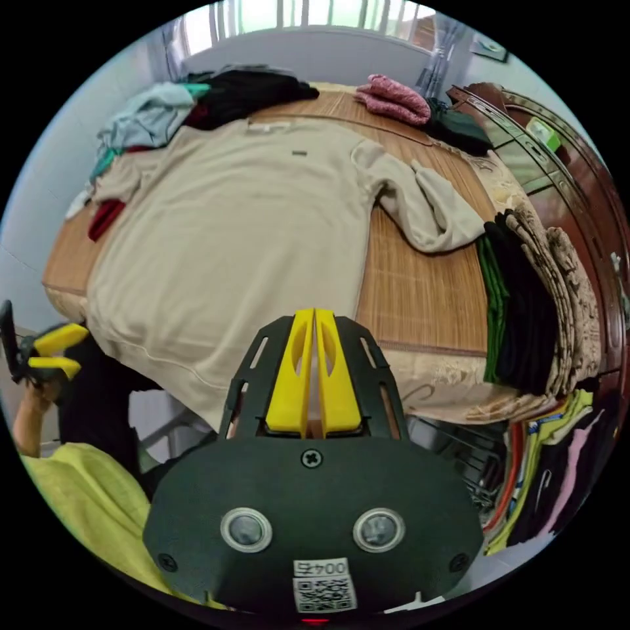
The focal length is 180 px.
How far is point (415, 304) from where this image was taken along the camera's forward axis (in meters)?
0.259

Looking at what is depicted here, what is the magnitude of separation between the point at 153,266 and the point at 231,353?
227mm

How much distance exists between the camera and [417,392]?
250mm

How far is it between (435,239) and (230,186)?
43.4cm

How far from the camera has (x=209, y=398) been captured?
0.841 feet

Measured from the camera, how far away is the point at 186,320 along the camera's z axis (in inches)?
9.64

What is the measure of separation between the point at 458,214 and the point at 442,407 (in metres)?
0.445

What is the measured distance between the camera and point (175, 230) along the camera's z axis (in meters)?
0.276

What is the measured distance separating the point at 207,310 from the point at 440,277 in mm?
396

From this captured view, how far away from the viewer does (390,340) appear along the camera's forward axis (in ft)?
0.789

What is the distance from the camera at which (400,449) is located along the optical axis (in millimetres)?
46

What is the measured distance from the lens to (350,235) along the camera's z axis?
11.04 inches

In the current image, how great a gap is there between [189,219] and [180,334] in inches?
9.00

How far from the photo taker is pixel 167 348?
249 mm

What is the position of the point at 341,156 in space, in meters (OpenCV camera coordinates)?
(0.074, -0.405, 0.343)

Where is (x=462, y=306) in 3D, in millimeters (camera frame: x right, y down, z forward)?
(279, -25, 270)

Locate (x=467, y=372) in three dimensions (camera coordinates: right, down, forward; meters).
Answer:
(0.279, 0.093, 0.249)

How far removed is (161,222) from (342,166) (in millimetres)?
425
